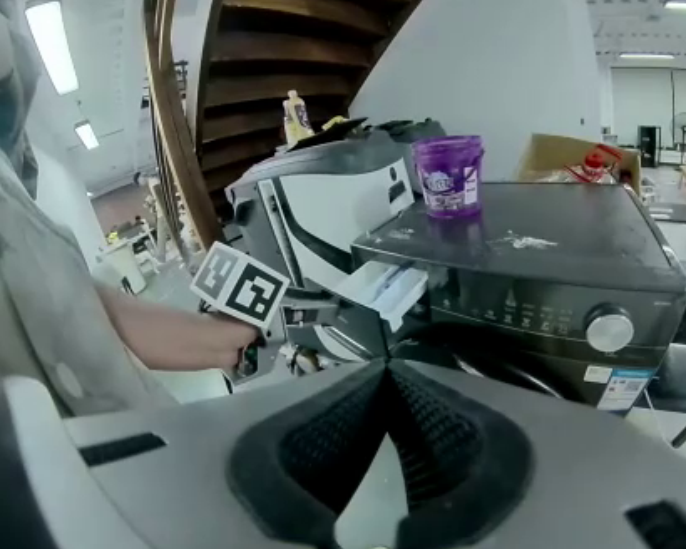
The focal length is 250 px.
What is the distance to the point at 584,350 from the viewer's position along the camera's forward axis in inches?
10.63

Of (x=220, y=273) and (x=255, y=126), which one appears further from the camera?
(x=255, y=126)

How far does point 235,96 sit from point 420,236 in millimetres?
1492

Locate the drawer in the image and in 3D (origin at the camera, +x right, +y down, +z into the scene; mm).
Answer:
(382, 295), at (72, 39, 462)

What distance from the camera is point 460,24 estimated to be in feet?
3.364

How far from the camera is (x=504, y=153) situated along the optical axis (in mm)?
1329

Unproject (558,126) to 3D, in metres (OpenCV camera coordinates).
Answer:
(1.312, -0.897, 1.037)

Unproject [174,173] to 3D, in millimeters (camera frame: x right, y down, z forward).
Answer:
(-1070, -591, 1385)

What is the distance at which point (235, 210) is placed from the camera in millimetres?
986

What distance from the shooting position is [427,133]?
1.238 metres

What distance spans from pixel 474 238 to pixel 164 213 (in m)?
3.637

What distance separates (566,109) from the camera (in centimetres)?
95.4

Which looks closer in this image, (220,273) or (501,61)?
(220,273)

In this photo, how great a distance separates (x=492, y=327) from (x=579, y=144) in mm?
1210

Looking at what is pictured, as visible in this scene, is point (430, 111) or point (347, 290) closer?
point (347, 290)

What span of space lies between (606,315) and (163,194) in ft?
12.258

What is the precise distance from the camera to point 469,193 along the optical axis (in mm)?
498

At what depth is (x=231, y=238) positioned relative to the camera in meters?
1.870
